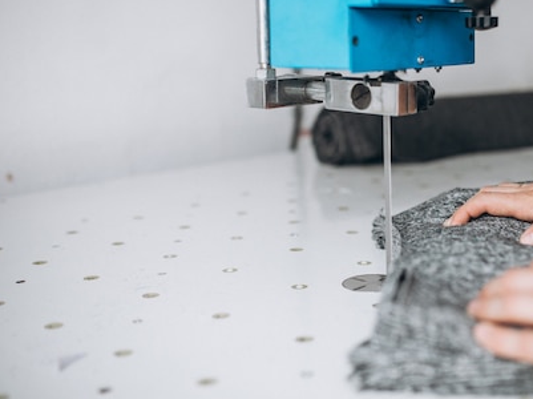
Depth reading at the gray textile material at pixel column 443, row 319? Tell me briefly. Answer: Maybe 90.4 cm.
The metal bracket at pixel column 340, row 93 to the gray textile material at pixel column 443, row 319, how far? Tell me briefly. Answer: Approximately 26.1 cm.
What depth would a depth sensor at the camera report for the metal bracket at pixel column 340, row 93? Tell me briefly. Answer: Somewhere near 106.4 cm.
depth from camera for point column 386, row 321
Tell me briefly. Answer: Approximately 91.1 cm.
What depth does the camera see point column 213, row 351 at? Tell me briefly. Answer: Somewhere near 100.3 cm.
